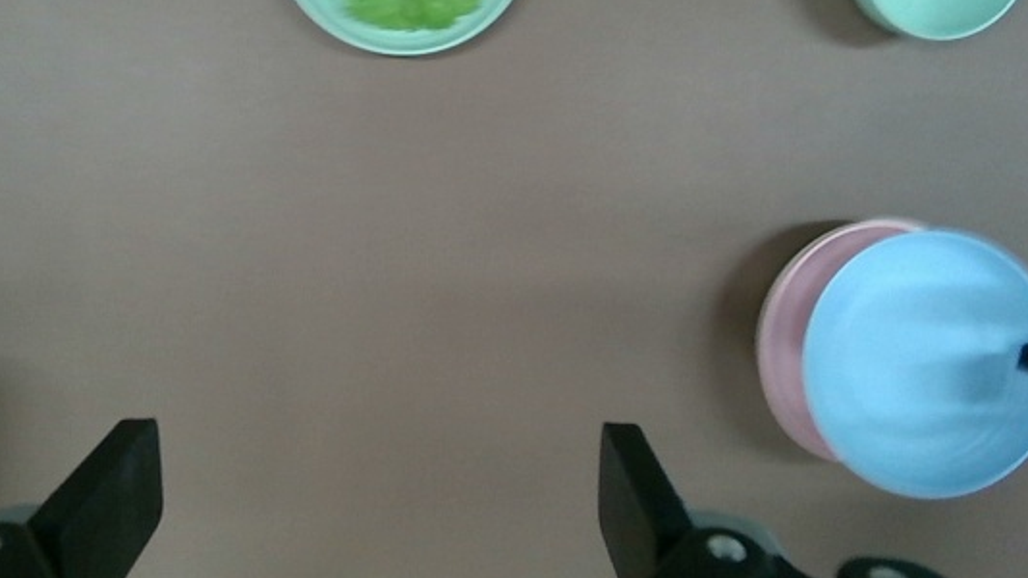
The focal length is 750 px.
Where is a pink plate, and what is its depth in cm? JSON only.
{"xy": [793, 332], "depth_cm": 55.6}
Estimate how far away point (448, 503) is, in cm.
62.6
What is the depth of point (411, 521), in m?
0.626
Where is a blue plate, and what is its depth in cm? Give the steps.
Location: (942, 359)
Edges: (919, 234), (919, 498)
Size in the image = 498 - 234 = 264 px
Physical size ≈ 18.1 cm
Distance from the camera = focal length * physical size / size in the image = 750 * 18.1 / 264 = 51.4 cm
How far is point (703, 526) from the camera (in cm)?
11.2
